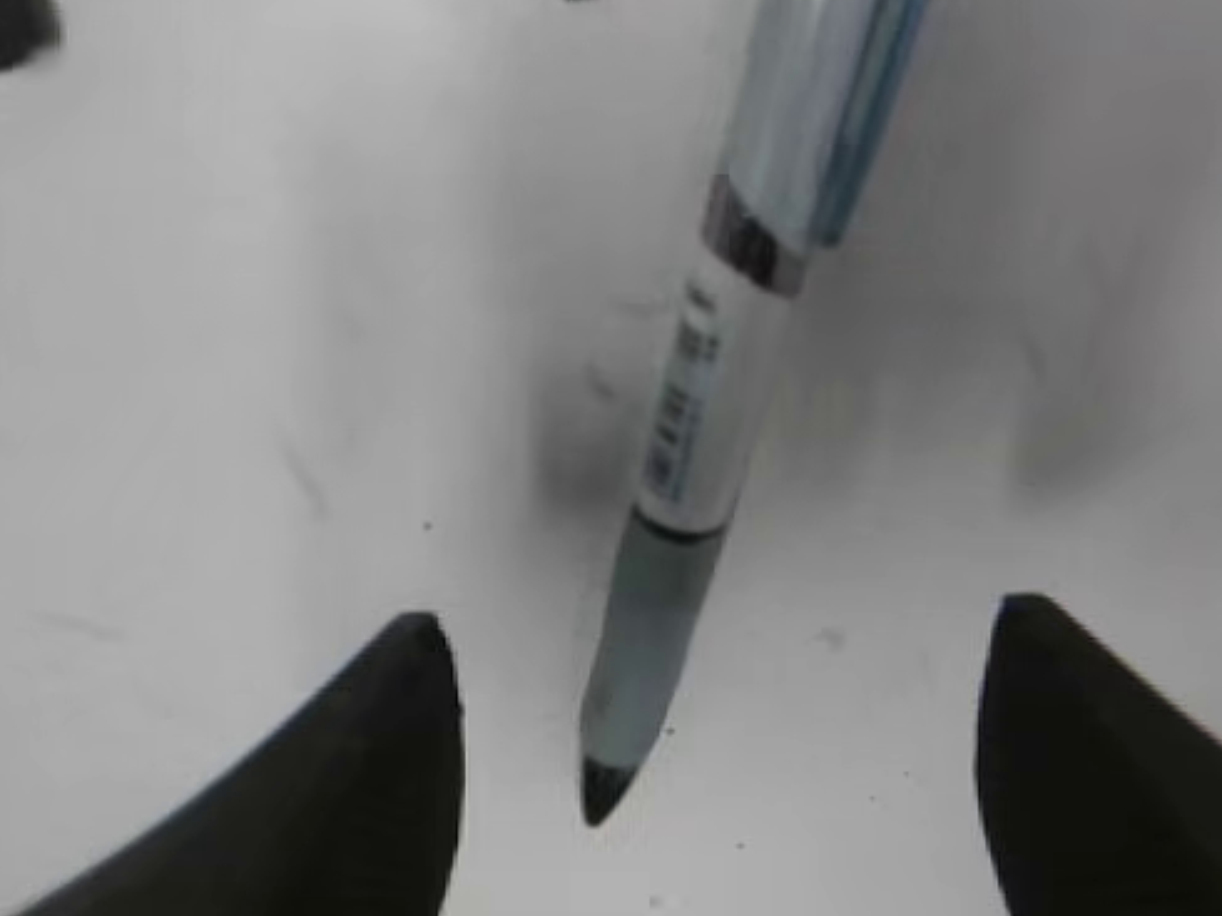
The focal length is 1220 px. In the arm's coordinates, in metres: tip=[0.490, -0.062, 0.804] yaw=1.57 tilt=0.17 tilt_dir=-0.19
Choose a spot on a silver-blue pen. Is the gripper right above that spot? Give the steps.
Silver-blue pen: at (730, 372)
Where the gripper would land: (726, 548)
Offset right in the image ~ 0.000 m
Offset up in the image ~ 0.025 m
Image right, in the arm's axes = (cos(yaw), sin(yaw)) = (cos(1.57), sin(1.57)) = (0.001, 1.000)
Image up, in the arm's axes = (-sin(yaw), cos(yaw)) = (-1.000, 0.001)
Move = offset right * image right + offset up * image up = 0.000 * (0.001, 1.000) + 0.025 * (-1.000, 0.001) = (-0.025, 0.000) m
Target = tip + move = (0.490, -0.062) + (-0.025, 0.000) = (0.465, -0.062) m
Length of the move = sqrt((-0.025)**2 + 0.000**2) = 0.025 m
Lined up (within 0.02 m)? 0.025 >= 0.02, so no
